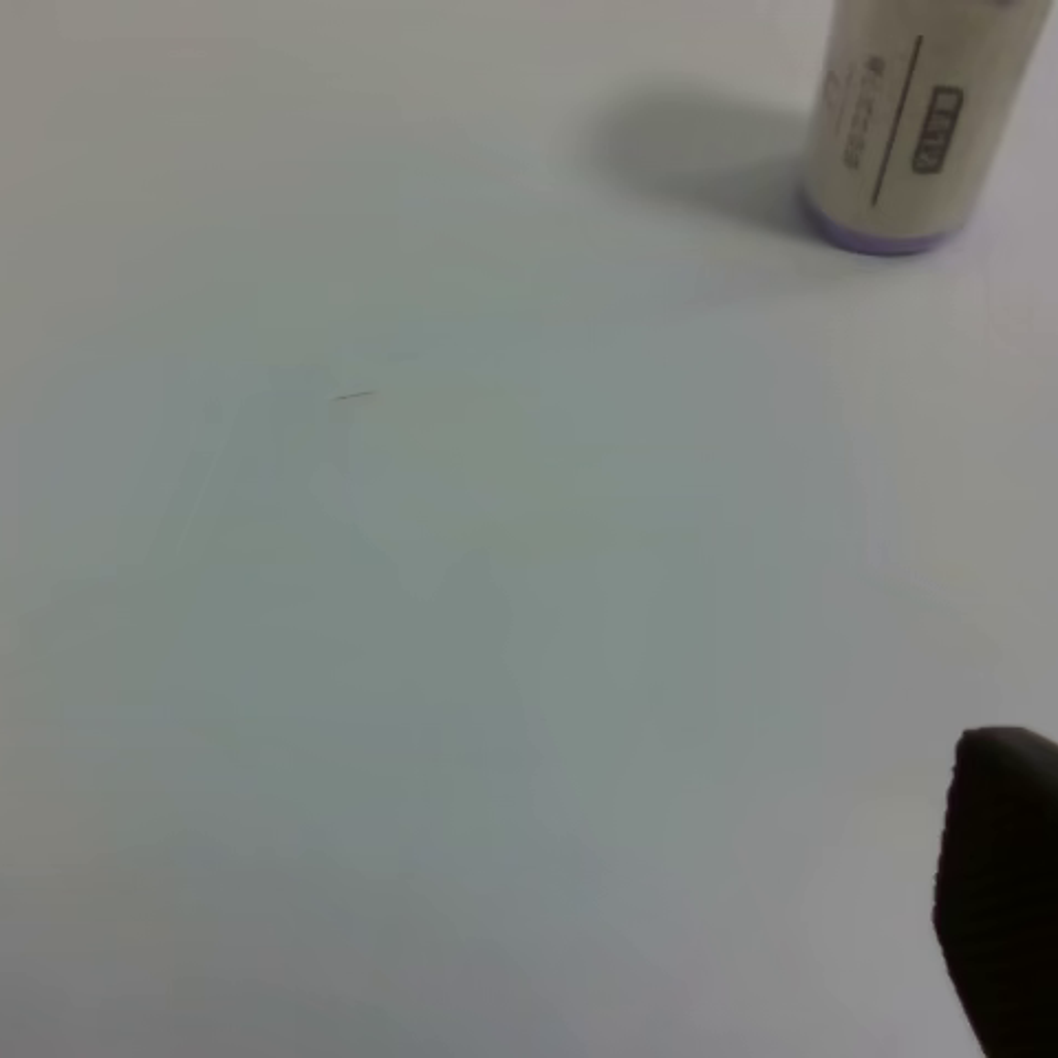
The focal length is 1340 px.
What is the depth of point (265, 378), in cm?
46.7
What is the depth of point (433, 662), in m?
0.402
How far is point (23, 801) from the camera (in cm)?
38.4
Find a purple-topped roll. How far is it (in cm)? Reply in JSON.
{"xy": [902, 133], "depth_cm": 44.2}
